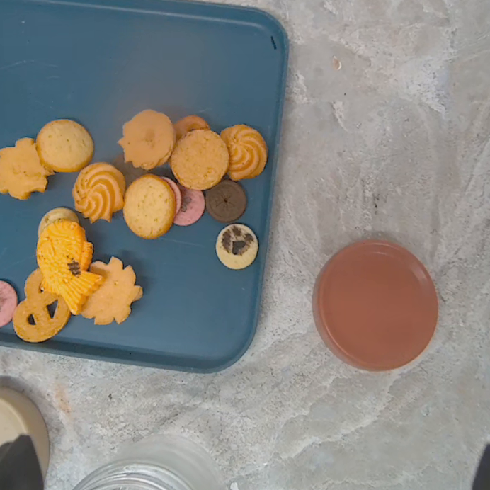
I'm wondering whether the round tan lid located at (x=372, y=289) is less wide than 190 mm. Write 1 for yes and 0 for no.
1

